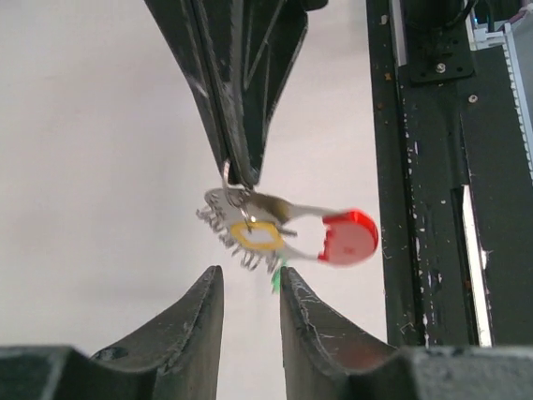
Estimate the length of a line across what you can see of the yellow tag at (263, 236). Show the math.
Real size ≈ 2.3 cm
Opposite edges: (232, 235), (281, 237)
Size in pixels = √((281 − 232)² + (237 − 235)²) = 49 px
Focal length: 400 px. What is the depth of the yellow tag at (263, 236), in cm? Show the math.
Distance from the camera = focal length × real size / size in pixels = 400 × 2.3 / 49 = 18.8 cm
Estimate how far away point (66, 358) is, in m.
0.035
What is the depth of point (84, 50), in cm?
67.3
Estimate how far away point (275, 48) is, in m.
0.172
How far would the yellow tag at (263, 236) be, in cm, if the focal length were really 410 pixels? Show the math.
Distance from the camera = focal length × real size / size in pixels = 410 × 2.3 / 49 = 19.2 cm
